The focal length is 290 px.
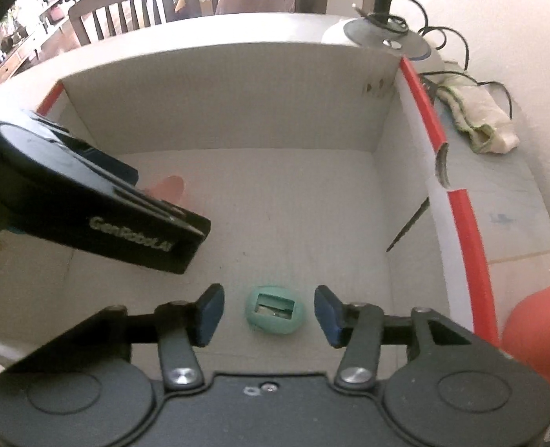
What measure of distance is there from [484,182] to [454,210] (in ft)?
0.626

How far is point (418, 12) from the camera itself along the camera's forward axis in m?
0.505

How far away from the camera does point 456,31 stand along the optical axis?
13.05 inches

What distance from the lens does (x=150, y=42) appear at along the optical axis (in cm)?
38.3

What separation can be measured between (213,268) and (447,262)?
6.11 inches

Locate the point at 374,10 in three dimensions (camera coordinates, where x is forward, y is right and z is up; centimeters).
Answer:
(32.7, 14.6, 30.9)

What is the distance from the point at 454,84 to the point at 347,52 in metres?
0.229

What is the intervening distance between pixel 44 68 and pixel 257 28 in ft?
1.460

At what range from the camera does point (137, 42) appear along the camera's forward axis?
0.388m

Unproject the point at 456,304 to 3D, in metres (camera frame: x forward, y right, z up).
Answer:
(0.109, 0.080, -0.036)

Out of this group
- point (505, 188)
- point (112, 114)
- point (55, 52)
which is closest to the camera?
point (112, 114)

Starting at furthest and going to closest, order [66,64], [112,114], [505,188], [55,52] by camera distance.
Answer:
1. [55,52]
2. [66,64]
3. [505,188]
4. [112,114]

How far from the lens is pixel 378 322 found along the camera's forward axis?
0.269ft

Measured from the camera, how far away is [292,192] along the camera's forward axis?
23.8 centimetres

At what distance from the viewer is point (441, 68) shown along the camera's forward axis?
0.301 m

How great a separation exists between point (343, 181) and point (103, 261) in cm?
21.2

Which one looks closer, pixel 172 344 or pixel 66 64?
pixel 172 344

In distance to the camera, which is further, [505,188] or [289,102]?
[505,188]

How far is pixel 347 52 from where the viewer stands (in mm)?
174

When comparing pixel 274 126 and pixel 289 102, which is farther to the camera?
pixel 274 126

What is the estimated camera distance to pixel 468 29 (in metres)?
0.362

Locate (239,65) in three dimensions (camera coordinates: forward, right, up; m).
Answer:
(0.187, -0.025, 0.112)

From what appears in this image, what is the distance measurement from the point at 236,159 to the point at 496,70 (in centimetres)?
44.7
